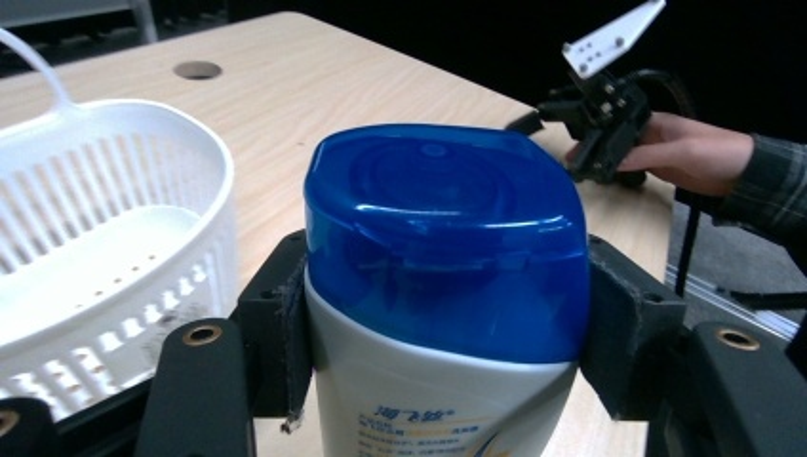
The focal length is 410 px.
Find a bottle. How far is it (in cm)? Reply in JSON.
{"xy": [446, 269], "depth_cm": 6.5}
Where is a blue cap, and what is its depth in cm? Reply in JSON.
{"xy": [446, 223], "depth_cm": 6.5}
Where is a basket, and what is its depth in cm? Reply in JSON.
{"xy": [136, 278], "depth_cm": 14.4}
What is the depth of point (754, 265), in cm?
153.4
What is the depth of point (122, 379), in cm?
16.7
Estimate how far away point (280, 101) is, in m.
0.445
